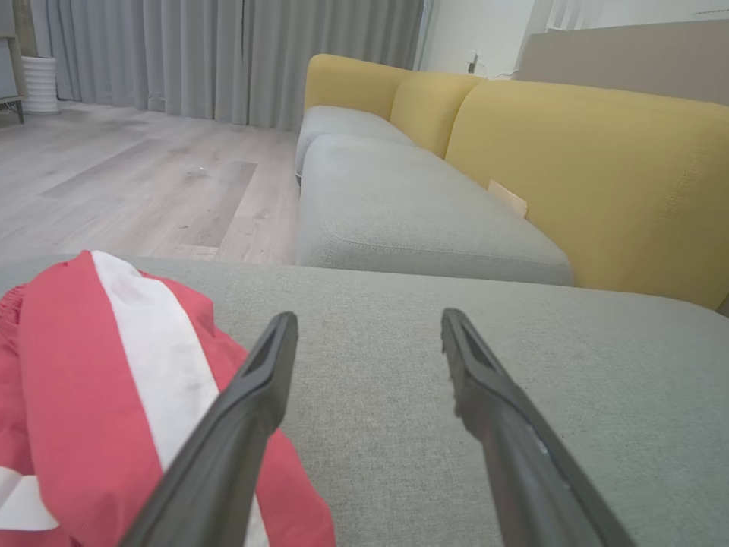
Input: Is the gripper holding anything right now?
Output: No, its fingers are open and empty.
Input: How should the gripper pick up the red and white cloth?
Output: Pinch a fold of the fabric between the fingers and lift it gently, since it is soft and can shift.
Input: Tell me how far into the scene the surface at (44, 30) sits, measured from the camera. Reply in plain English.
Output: Judging by eye, the surface at (44, 30) is 2.90 m from the camera.
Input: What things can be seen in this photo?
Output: A grey and yellow sofa, a red and white cloth, grey curtains, a pale wood-look floor, a white ribbed object and two gripper fingers are in view.
